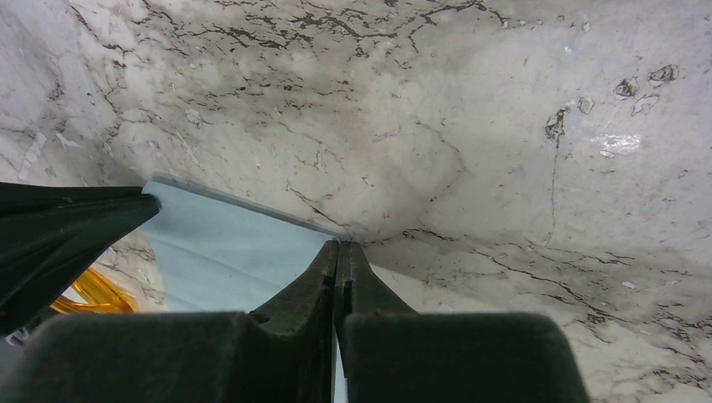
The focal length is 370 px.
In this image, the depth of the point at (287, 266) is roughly 17.4 cm.
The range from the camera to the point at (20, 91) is 18.5 cm.
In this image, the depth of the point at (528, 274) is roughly 12.6 cm.
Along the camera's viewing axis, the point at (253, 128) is 14.0 cm out.
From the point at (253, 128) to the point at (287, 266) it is 6.9 cm.
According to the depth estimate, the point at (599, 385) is 13.9 cm from the camera.
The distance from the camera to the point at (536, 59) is 9.3 cm.
